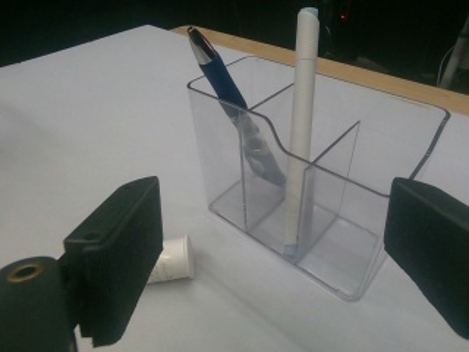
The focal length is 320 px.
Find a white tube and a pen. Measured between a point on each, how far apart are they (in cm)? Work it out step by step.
White tube: pixel (307, 44), depth: about 17.6 cm
Pen: pixel (257, 151), depth: about 16.9 cm
Gap in the image plane: about 6.6 cm
Depth gap = 17.6 - 16.9 = 0.7 cm
Straight-line distance = sqrt(gap in the image plane^2 + depth gap^2) = sqrt(6.6^2 + 0.7^2) = 6.6 cm
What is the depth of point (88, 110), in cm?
37.9
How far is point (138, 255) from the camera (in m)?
0.076
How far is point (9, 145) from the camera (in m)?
0.327
